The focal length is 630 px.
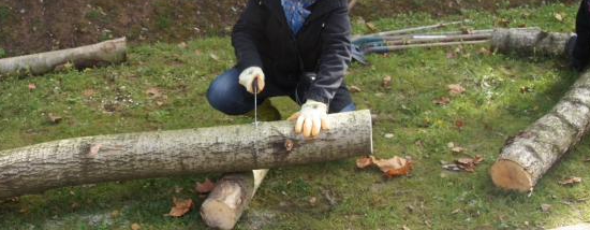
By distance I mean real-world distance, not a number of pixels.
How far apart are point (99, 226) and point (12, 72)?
339 cm

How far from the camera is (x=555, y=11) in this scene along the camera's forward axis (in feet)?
25.5

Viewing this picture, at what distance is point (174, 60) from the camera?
6692mm

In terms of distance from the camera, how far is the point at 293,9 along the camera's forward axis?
3.88 m

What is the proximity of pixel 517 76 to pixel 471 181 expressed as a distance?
205 centimetres

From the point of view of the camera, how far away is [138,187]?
13.8 ft

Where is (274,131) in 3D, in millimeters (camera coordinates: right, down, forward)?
(-122, 96, 3674)

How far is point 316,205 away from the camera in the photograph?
157 inches

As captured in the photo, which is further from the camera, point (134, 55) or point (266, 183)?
point (134, 55)

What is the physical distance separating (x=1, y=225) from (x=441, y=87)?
147 inches

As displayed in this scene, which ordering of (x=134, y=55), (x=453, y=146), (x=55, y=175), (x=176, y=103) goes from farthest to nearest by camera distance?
1. (x=134, y=55)
2. (x=176, y=103)
3. (x=453, y=146)
4. (x=55, y=175)

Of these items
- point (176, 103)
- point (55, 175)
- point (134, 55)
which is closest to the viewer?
point (55, 175)

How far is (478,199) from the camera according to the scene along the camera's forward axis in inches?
156

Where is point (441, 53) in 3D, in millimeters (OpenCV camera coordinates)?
(1487, -629, 6487)

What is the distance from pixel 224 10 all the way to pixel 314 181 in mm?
4321

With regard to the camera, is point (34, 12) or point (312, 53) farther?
point (34, 12)

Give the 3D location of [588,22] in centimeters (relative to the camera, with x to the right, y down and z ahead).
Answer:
(250, -79, 549)

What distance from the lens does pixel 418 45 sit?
21.8ft

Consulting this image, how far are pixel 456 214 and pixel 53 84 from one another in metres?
4.17

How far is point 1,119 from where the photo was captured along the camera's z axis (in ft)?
17.6

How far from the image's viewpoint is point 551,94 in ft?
18.0

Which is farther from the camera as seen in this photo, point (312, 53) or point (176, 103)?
point (176, 103)

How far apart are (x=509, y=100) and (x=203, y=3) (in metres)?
4.25
